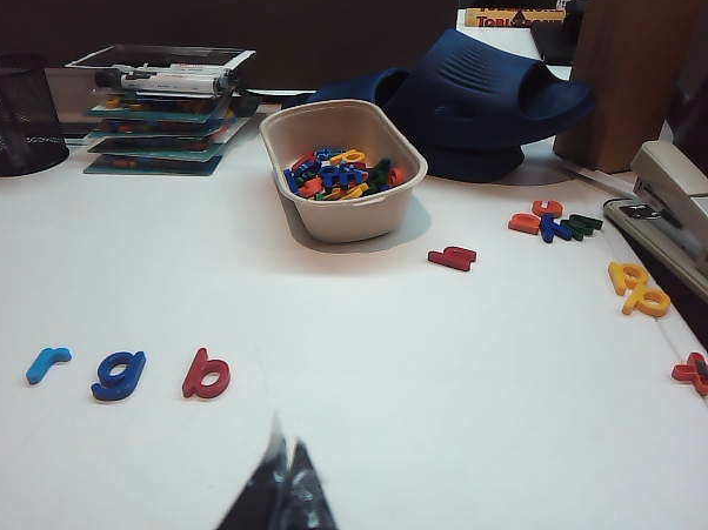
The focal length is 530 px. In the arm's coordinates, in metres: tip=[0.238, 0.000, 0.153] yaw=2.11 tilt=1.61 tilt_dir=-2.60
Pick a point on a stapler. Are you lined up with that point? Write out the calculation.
Stapler: at (665, 219)
Where the gripper would land if lowered vertically: below the picture
Gap right in the picture ≈ 0.252 m
Gap up in the picture ≈ 0.312 m
Picture right, in the arm's axes = (cos(yaw), sin(yaw)) = (cos(2.11), sin(2.11)) = (-0.513, 0.858)
Picture up, in the arm's axes = (-sin(yaw), cos(yaw)) = (-0.858, -0.513)
Move = gap right × picture right + gap up × picture up = 0.252 × (-0.513, 0.858) + 0.312 × (-0.858, -0.513) = (-0.397, 0.056) m
Target = tip + move = (0.238, 0.000) + (-0.397, 0.056) = (-0.159, 0.056) m
Distance to move = √((-0.397)² + 0.056²) = 0.401 m
Lined up (within 0.02 m)? 0.401 ≥ 0.02, so no
